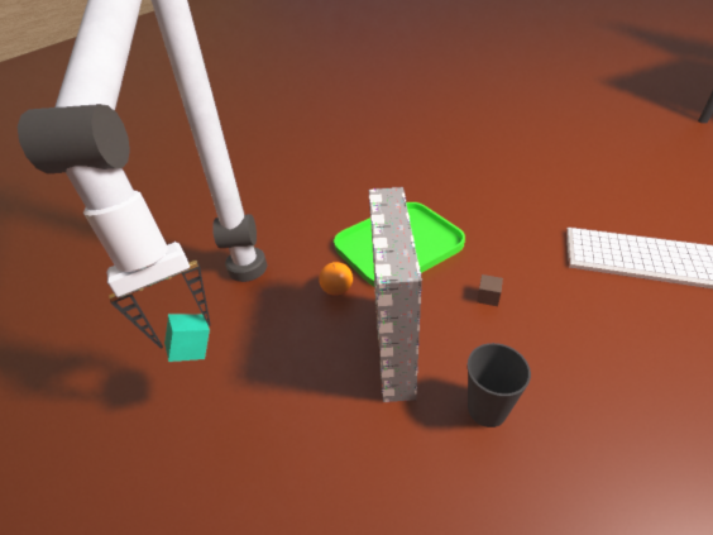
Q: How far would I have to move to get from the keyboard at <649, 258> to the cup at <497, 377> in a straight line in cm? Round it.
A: 49 centimetres
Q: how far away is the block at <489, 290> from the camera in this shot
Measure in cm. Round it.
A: 78 centimetres
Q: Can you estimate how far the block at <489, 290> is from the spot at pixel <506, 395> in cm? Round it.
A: 28 centimetres
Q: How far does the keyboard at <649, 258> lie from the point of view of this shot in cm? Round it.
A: 85 centimetres
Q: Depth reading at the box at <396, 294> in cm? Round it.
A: 50 centimetres
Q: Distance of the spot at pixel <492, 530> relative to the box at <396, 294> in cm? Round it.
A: 33 centimetres
